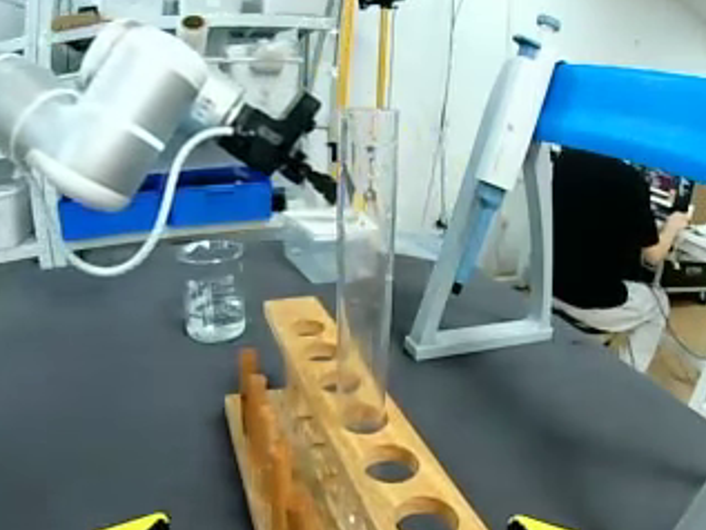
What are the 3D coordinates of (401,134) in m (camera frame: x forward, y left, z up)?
(2.528, -0.267, 0.727)

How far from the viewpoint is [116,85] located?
0.362 meters

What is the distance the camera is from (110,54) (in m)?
0.354

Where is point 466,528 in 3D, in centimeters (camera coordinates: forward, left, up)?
(13.3, -3.8, -8.5)

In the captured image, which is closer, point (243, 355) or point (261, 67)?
point (243, 355)

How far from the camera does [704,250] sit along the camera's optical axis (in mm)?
1378

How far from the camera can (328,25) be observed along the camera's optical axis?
1.729 m

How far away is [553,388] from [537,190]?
176 mm

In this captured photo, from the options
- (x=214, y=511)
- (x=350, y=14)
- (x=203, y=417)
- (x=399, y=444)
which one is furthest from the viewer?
(x=350, y=14)

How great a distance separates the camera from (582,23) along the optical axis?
275.1cm

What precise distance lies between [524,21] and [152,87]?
2.936 m

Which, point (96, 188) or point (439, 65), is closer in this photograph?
point (96, 188)

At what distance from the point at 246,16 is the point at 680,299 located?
3.432 metres

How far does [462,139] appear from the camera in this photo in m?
2.678

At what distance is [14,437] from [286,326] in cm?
23.1

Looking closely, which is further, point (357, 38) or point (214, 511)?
point (357, 38)

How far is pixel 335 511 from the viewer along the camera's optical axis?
0.719 ft

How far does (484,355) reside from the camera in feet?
1.395

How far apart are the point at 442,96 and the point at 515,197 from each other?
0.775m

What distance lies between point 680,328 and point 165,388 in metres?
3.131

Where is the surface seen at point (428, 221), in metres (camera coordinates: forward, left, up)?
(2.748, -0.442, 0.263)

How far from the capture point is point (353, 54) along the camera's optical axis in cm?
226.0

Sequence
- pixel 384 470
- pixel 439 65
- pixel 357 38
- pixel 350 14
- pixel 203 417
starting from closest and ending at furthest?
pixel 384 470 < pixel 203 417 < pixel 350 14 < pixel 357 38 < pixel 439 65
